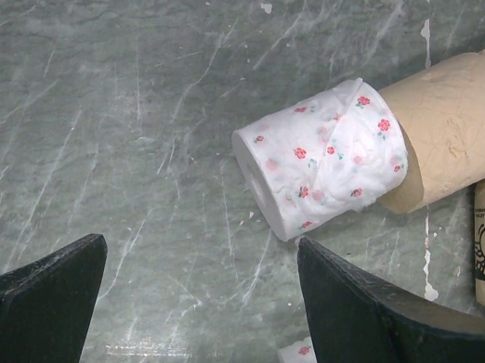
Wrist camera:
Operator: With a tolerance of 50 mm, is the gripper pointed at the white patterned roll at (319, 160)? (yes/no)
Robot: No.
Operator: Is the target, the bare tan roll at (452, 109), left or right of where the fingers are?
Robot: For the bare tan roll at (452, 109), it's right.
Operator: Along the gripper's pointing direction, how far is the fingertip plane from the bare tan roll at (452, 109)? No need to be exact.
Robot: The bare tan roll at (452, 109) is 16 cm ahead.
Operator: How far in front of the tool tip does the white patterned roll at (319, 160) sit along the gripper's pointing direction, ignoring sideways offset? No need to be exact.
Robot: Roughly 12 cm.
